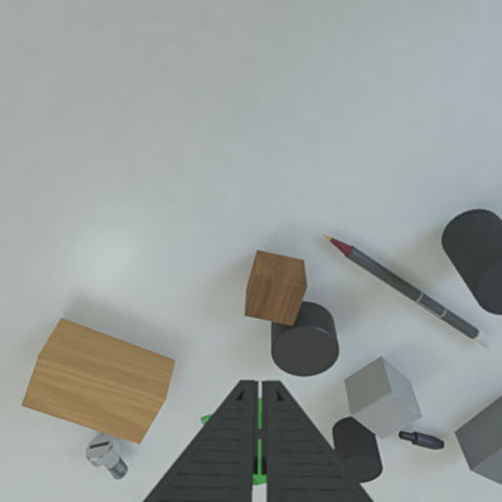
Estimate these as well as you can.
In the wrist view, how should the gripper be shifted to sit in line with the cylinder near (495,263)?
[A] right 4.0 in, then up 0.2 in
[B] left 4.0 in, then up 0.2 in

A

Am I to the right of the cap, meaning I should slide left?
[A] No
[B] Yes

A

The cylinder near (305,342) sits on which side of the fingers, left or right?
[A] right
[B] left

A

In this picture, the block near (98,382) is left of the gripper or right?
[A] right
[B] left

B

I want to know the distance between the gripper fingertips and point (336,55).
[A] 19.0 in
[B] 5.7 in
[C] 10.4 in

B

Determine how far the end effector tips are from the pen near (411,292).
[A] 5.6 in
[B] 2.7 in

A

How far ahead of your fingertips is the block near (382,398), counting only the way the gripper faces?
[A] 36.8 in
[B] 3.5 in
[C] 16.9 in
[D] 7.7 in

B

